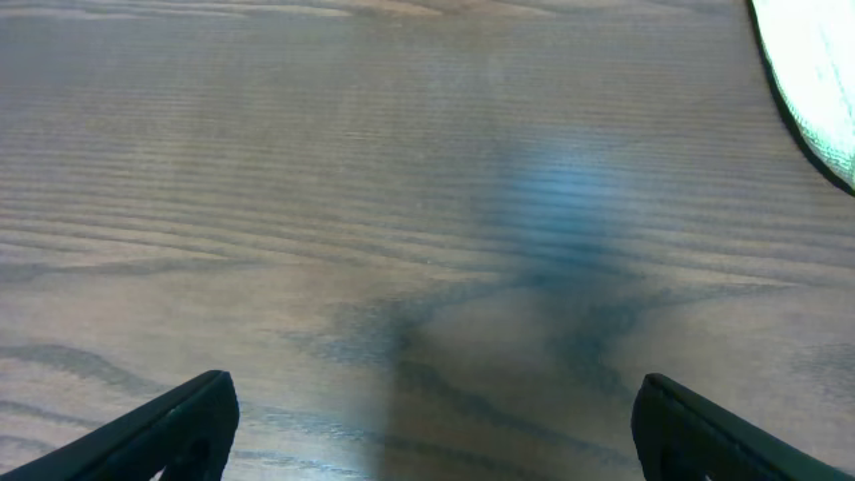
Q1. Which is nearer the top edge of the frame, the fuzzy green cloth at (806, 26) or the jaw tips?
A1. the fuzzy green cloth at (806, 26)

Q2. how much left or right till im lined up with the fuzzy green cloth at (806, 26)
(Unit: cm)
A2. right by 22.5 cm

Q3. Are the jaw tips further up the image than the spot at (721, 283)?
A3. no

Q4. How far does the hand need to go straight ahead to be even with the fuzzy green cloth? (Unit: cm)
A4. 21.7 cm

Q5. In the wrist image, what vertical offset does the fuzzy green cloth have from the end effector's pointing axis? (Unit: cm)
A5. up by 7.5 cm

